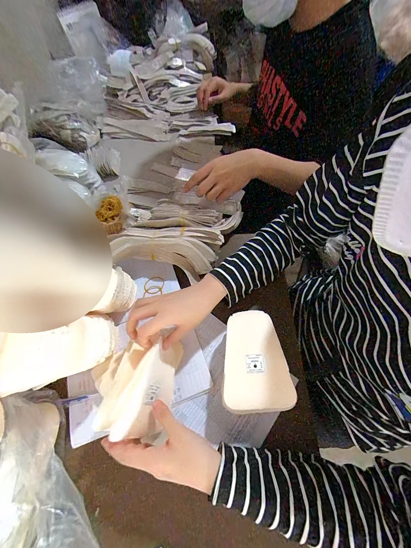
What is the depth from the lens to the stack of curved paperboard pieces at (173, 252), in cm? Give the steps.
Edge pixels: (109, 244), (221, 244)
Real size across the line of sight ≈ 23.6 cm
Apparent size = 221 - 109 = 112 px
Focal length ≈ 220 px
Distance from the camera = focal length * real size / apparent size = 220 * 23.6 / 112 = 46.4 cm
